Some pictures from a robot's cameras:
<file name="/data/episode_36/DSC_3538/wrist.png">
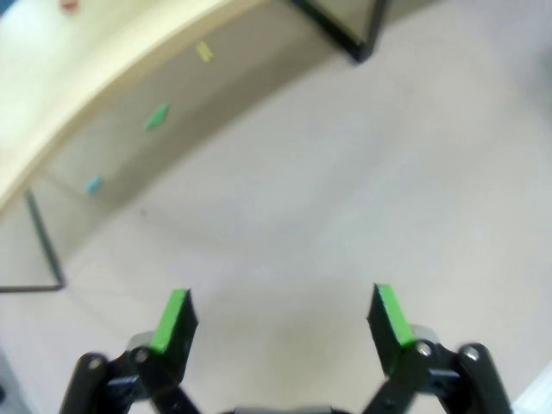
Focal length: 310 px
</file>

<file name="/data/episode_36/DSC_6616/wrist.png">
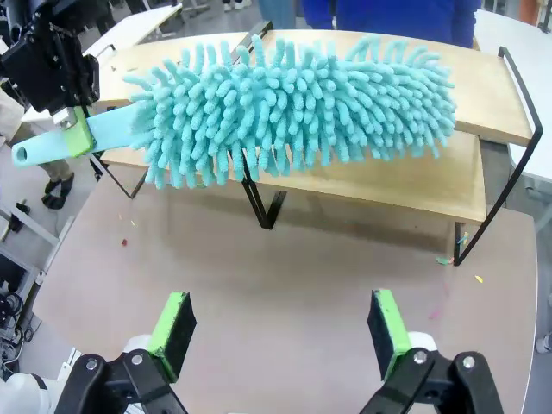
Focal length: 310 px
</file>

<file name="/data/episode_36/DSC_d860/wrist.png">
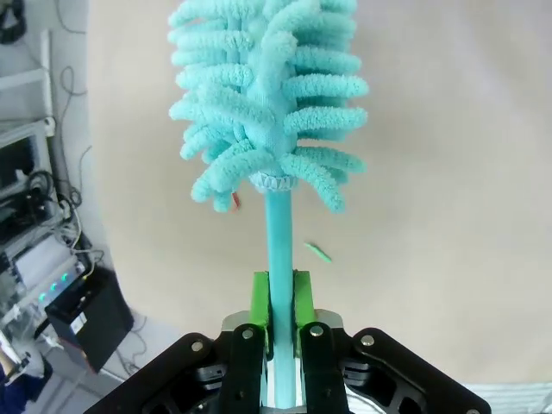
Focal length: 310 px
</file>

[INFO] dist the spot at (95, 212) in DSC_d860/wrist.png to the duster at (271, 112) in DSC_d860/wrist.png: 70.7in
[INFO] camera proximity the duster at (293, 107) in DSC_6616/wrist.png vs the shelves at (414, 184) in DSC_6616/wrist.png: The duster
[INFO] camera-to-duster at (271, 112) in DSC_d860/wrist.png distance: 3.6in
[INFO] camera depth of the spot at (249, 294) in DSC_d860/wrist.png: 12.6in
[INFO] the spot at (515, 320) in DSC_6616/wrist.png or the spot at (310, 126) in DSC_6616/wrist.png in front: The spot at (310, 126) in DSC_6616/wrist.png
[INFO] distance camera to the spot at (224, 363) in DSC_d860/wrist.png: 3.8in
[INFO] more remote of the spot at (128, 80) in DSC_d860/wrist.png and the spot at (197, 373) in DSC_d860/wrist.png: The spot at (128, 80) in DSC_d860/wrist.png
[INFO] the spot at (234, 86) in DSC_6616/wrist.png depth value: 8.1in
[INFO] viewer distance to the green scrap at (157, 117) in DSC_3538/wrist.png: 12.1in
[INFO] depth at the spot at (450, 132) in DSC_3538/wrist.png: 11.0in
